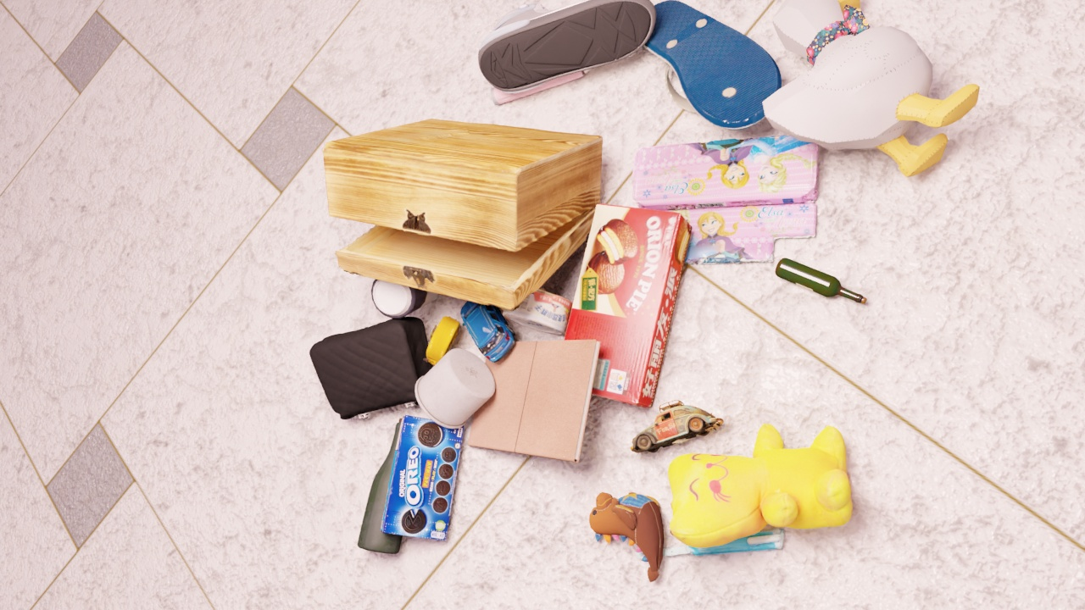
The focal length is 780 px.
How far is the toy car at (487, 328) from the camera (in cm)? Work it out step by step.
Edges: (467, 301), (504, 357)
Actual span ≈ 8.8 cm
Span in pixels = √((504 - 467)² + (357 - 301)²) = 67 px
Distance = focal length · actual span / span in pixels = 780 · 8.8 / 67 = 102.4 cm
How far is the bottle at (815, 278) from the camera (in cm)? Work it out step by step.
Edges: (776, 265), (866, 301)
Actual span ≈ 11.1 cm
Span in pixels = √((866 - 776)² + (301 - 265)²) = 97 px
Distance = focal length · actual span / span in pixels = 780 · 11.1 / 97 = 89.3 cm
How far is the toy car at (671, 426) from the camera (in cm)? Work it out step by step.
Edges: (631, 449), (722, 419)
Actual span ≈ 11.3 cm
Span in pixels = √((722 - 631)² + (449 - 419)²) = 96 px
Distance = focal length · actual span / span in pixels = 780 · 11.3 / 96 = 91.8 cm
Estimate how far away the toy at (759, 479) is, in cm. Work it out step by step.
Edges: (671, 504), (849, 474)
Actual span ≈ 19.3 cm
Span in pixels = √((849 - 671)² + (504 - 474)²) = 181 px
Distance = focal length · actual span / span in pixels = 780 · 19.3 / 181 = 83.2 cm
